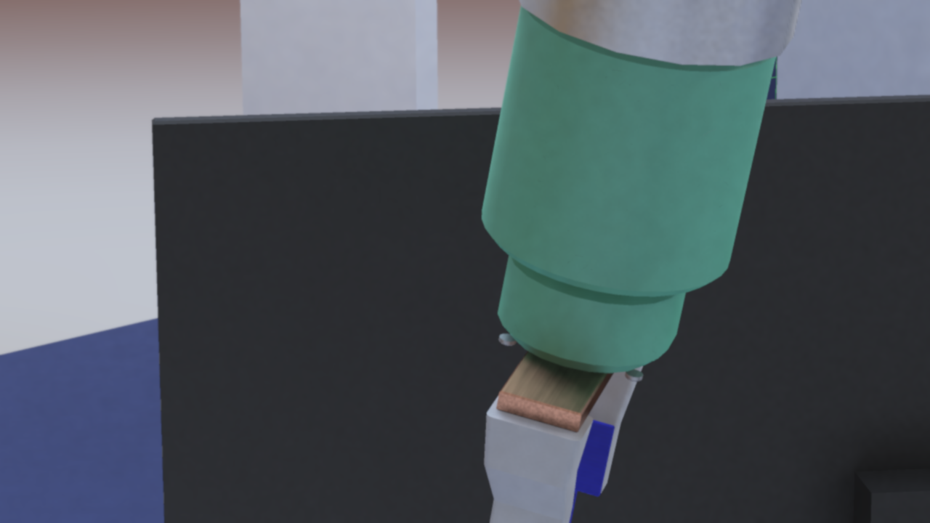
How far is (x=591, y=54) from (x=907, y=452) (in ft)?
1.039

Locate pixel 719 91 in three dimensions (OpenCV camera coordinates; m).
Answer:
(0.068, -0.045, 0.861)

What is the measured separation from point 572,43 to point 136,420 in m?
4.617

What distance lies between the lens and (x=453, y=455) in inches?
43.44

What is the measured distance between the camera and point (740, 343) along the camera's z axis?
1106mm

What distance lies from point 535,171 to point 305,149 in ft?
0.688

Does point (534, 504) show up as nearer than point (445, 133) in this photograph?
Yes

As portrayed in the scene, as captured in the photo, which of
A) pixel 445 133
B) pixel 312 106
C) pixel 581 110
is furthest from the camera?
pixel 312 106

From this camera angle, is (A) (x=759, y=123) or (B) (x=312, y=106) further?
(B) (x=312, y=106)

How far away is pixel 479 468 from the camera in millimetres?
1106

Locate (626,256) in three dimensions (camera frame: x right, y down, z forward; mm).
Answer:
(44, -1, 875)

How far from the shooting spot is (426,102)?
3.560 metres

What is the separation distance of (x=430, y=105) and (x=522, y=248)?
268.7cm

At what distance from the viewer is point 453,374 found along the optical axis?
1097 mm

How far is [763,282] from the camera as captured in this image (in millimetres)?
1102

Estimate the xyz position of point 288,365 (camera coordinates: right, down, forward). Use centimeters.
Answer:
(-6.0, 3.5, 108.9)

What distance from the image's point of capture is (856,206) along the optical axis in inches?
43.29

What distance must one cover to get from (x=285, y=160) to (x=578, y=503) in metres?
0.158

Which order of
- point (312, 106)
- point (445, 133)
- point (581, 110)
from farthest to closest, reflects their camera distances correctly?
point (312, 106) > point (445, 133) > point (581, 110)

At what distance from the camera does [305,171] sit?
3.525ft

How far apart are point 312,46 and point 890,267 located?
8.474 ft

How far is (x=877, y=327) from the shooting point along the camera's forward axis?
1110 mm
